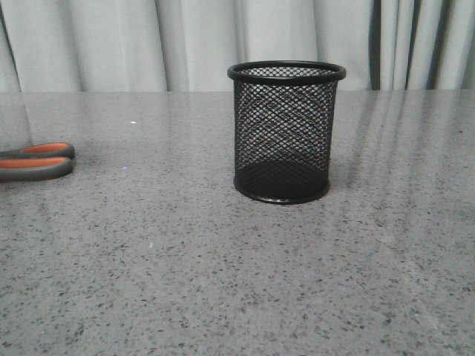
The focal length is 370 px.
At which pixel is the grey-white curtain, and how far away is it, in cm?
(61, 45), 64.0 cm
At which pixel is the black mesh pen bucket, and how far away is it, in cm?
(284, 136), 26.0 cm
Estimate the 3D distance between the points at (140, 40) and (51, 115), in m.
0.224
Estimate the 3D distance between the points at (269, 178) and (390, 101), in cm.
51.7
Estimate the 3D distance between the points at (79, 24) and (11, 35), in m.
0.116
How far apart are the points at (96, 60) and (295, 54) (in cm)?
37.4
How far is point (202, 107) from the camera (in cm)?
68.4
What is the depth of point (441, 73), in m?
0.693
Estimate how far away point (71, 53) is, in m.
0.655
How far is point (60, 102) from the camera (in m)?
0.677
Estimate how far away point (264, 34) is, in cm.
64.1
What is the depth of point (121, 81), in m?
0.704
